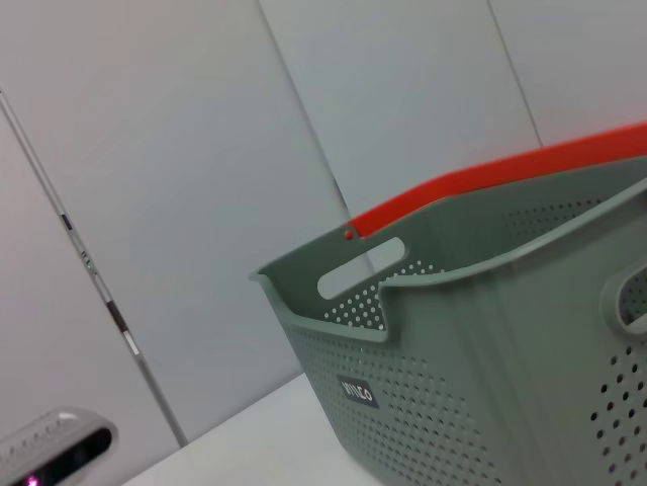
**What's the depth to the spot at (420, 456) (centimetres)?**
39.8 centimetres.

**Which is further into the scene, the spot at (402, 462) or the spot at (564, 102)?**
The spot at (564, 102) is the more distant one.

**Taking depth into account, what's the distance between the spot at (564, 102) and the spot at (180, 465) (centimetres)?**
Close to 57.7 centimetres.

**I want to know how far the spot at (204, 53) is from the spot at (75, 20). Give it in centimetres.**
It comes to 16.2 centimetres.

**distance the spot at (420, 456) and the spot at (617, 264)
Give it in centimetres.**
It comes to 17.9 centimetres.

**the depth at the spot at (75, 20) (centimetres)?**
77.2 centimetres or so.

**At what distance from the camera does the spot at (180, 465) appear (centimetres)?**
Close to 73.5 centimetres.

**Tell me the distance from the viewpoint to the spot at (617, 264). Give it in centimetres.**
About 30.0 centimetres.

